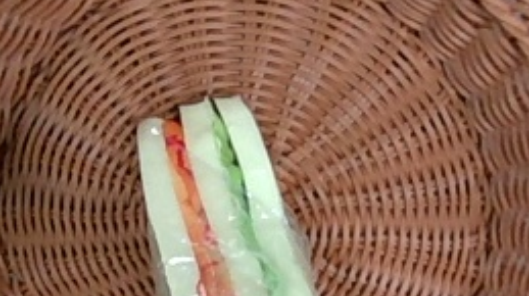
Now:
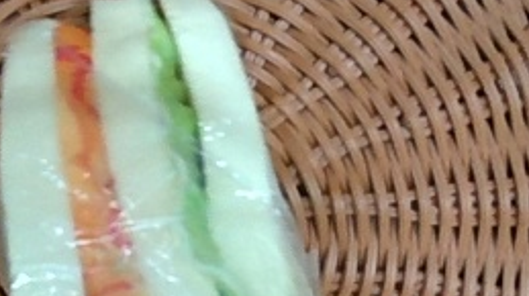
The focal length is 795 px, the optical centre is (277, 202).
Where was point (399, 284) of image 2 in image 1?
[373, 242]
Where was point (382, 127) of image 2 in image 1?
[358, 158]
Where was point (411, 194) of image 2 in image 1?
[376, 193]
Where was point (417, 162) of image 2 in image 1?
[378, 175]
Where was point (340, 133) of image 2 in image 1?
[334, 163]
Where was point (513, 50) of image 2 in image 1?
[431, 107]
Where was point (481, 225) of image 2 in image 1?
[417, 207]
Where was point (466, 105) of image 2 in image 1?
[405, 141]
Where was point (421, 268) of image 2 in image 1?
[385, 233]
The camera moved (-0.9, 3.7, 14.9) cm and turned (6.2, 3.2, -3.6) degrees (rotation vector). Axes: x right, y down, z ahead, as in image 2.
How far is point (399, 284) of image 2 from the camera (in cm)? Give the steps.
In image 1: (373, 242)
Lens distortion: small
Corrected for the turn = (373, 242) rotated by (-6.2, -3.2, 3.6) degrees = (324, 333)
Parallax in x = 324 − 399 = -75 px
Pixels from centre = 324 − 277 = 47 px
Depth = (focal length × move right − pixels from centre × move ahead) / parallax = (795 × (-0.9) − 47 × 14.9) / (-75) = (-715.5 − 700.3) / (-75) = -1415.8 / (-75) = 18.9 cm
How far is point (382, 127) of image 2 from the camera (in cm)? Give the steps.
In image 1: (358, 158)
Lens distortion: small
Corrected for the turn = (358, 158) rotated by (-6.2, -3.2, 3.6) degrees = (313, 248)
Parallax in y = 248 − 127 = 121 px
Pixels from centre = 248 − 202 = 46 px
Depth = (focal length × move down − pixels from centre × move ahead) / parallax = (795 × 3.7 − 46 × 14.9) / 121 = (2941.5 − 685.4) / 121 = 2256.1 / 121 = 18.6 cm
